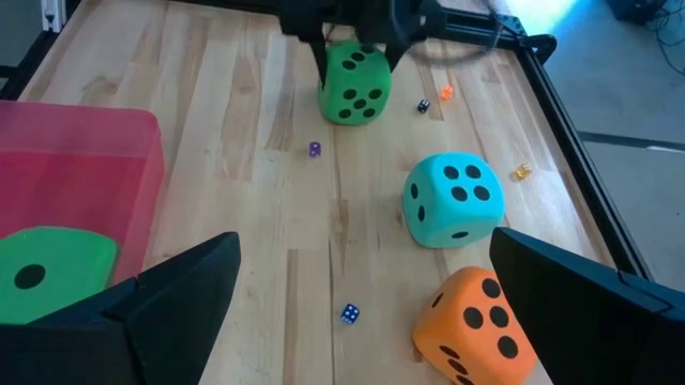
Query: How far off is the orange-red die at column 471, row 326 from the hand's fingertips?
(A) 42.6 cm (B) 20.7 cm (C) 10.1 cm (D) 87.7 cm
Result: B
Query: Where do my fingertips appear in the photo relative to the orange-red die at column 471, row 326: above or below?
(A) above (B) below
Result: A
